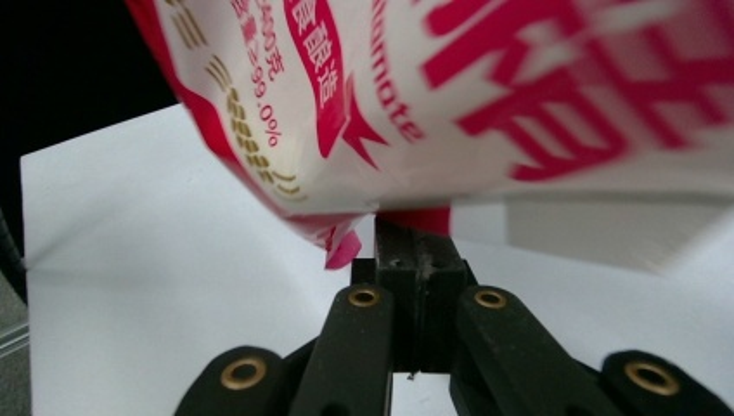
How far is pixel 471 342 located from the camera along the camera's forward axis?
65 millimetres

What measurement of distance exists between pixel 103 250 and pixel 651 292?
318 mm

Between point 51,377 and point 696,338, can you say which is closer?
point 696,338

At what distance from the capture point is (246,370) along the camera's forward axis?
6.0cm

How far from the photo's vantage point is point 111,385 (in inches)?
6.94

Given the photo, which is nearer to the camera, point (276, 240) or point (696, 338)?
point (696, 338)

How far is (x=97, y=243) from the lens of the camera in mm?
250

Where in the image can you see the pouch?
(485, 96)

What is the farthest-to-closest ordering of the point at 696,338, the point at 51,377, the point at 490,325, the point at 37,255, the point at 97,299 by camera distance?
the point at 37,255, the point at 97,299, the point at 51,377, the point at 696,338, the point at 490,325

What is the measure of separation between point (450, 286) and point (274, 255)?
16.5 centimetres

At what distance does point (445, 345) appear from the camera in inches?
3.11

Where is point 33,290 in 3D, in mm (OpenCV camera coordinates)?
(-201, 49, 226)

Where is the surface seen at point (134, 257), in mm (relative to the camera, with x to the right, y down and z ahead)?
(-147, 31, 238)

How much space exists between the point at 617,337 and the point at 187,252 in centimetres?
23.7

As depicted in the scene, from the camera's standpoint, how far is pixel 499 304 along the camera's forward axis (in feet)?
0.227

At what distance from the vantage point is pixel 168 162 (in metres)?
0.315

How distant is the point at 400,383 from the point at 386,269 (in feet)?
0.344

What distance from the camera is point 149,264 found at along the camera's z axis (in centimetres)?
23.1
